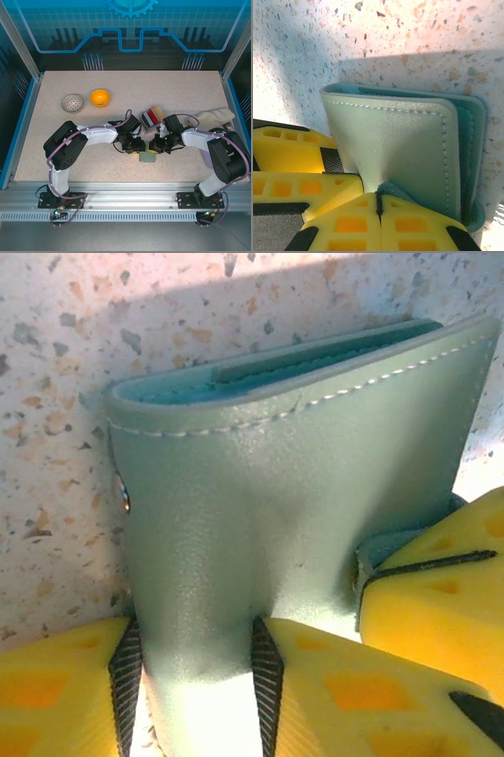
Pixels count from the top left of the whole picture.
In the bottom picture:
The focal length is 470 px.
need to line the fingers up with the holder at <287, 457>, which way, left or right?
Answer:
right
Using the camera on my hand, how far up or down is the holder at <287, 457> from where I point in millimetres? Leave out the unit. Use signs: + is up.
Answer:
+41
